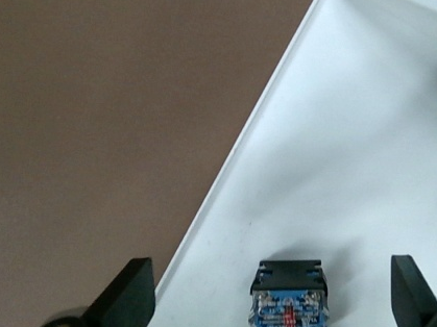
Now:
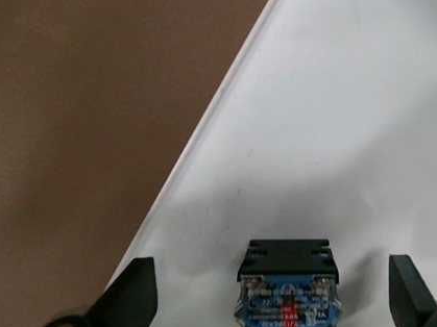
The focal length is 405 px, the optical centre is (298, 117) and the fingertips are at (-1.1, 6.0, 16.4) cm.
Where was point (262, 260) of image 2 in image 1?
[268, 279]
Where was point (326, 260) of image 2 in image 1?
[318, 279]
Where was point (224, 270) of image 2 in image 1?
[240, 286]
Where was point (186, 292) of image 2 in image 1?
[209, 304]
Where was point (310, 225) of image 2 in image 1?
[306, 250]
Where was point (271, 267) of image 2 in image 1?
[275, 284]
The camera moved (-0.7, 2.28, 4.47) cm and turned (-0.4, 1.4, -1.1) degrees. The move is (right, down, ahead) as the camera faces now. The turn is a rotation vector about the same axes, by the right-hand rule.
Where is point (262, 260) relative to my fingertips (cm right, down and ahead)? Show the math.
In image 1: (268, 279)
Lens distortion: small
Without the rotation = (268, 279) rotated by (0.4, -1.4, 1.1) degrees = (255, 275)
Parallax in y = 275 - 260 = 15 px
Pixels from centre = 275 - 117 = 158 px
Depth = (focal length * move down - pixels from centre * move ahead) / parallax = (405 * 2.28 - 158 * 4.47) / 15 = (923.4 - 706.26) / 15 = 217.14 / 15 = 14.5 cm
Right of the camera = (x - centre x) * depth / focal length = (262 - 298) * 14.5 / 405 = -1.3 cm
Down from the camera = (y - centre y) * depth / focal length = (260 - 117) * 14.5 / 405 = 5.1 cm
Offset = (right, down, depth) - fingertips = (-1.3, 5.1, 14.5) - (-1.1, 6.0, 16.4) = (-0.2, -0.9, -1.9) cm
If I closed now, would that point be between the fingertips? maybe
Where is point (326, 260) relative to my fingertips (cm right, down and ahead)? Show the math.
In image 1: (318, 279)
Lens distortion: small
Without the rotation = (318, 279) rotated by (0.4, -1.4, 1.1) degrees = (305, 276)
Parallax in x = 305 - 326 = -21 px
Pixels from centre = 305 - 298 = 7 px
Depth = (focal length * move right - pixels from centre * move ahead) / parallax = (405 * (-0.7) - 7 * 4.47) / (-21) = (-283.5 - 31.29) / (-21) = -314.79 / (-21) = 15.0 cm
Right of the camera = (x - centre x) * depth / focal length = (326 - 298) * 15.0 / 405 = 1.0 cm
Down from the camera = (y - centre y) * depth / focal length = (260 - 117) * 15.0 / 405 = 5.3 cm
Offset = (right, down, depth) - fingertips = (1.0, 5.3, 15.0) - (-1.1, 6.0, 16.4) = (2.1, -0.7, -1.4) cm
If I closed now, would that point be between the fingertips? maybe
